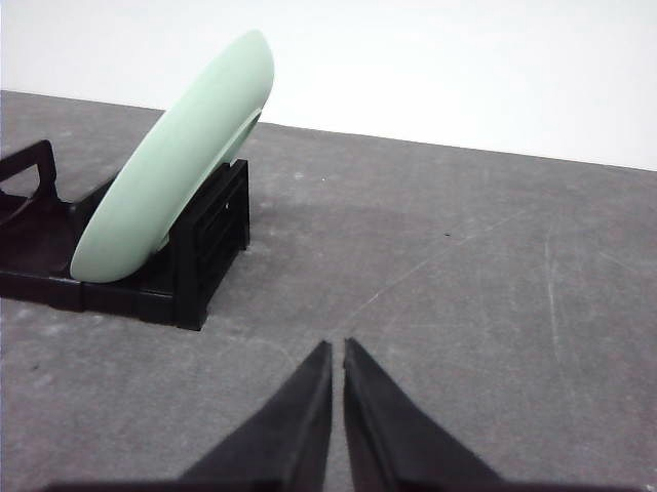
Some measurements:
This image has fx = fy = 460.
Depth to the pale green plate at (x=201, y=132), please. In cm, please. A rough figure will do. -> 24 cm
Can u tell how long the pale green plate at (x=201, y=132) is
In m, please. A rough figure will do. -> 0.17 m
